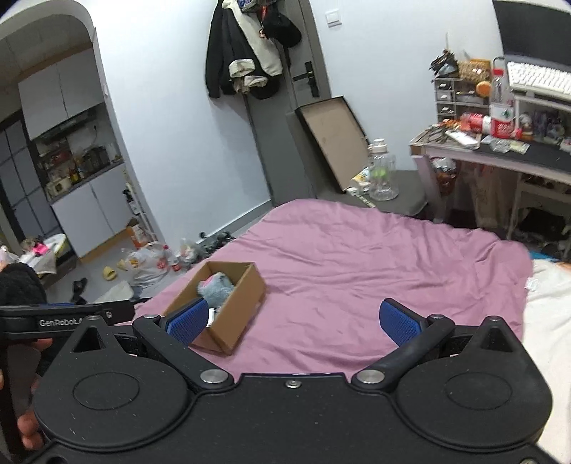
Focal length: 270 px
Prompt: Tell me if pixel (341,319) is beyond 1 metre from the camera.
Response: nope

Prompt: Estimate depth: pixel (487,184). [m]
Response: 0.77 metres

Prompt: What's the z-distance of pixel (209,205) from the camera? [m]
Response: 1.77 metres

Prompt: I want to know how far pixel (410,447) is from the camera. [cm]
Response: 3 centimetres

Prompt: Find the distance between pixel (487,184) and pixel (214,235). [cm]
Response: 159 centimetres

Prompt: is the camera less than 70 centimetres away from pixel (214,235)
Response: nope

